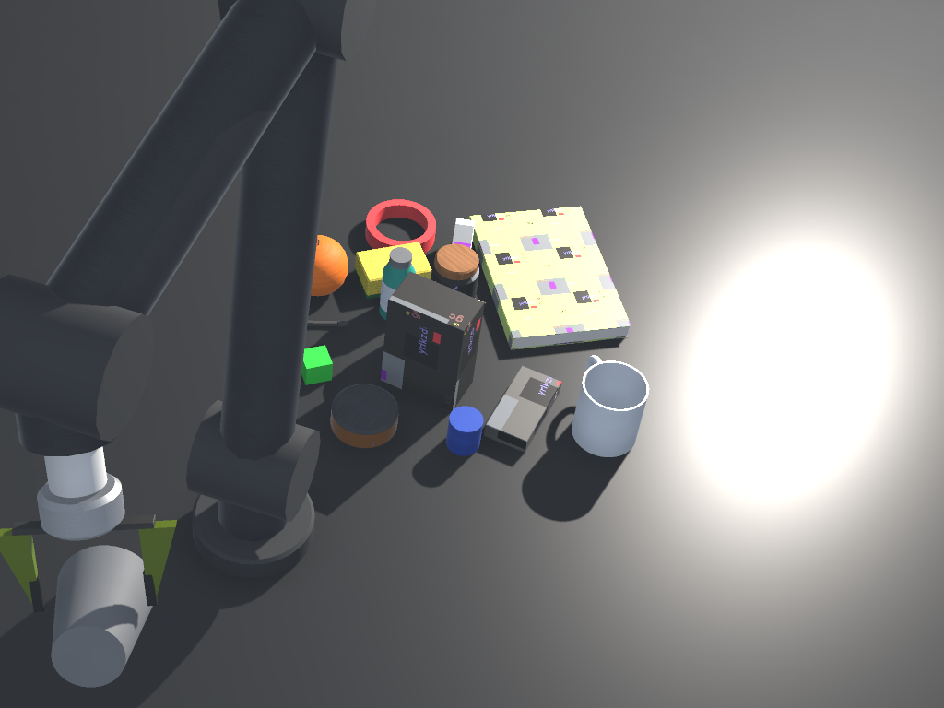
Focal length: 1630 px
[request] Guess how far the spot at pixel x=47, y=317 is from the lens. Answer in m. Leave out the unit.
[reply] 1.30
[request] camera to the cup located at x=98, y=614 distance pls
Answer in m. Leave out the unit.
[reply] 1.41
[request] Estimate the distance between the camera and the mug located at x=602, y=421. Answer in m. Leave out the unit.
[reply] 2.04
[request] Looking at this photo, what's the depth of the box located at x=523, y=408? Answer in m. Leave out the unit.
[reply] 2.10
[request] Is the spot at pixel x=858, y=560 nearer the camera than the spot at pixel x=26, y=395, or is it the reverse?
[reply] spot at pixel x=26, y=395
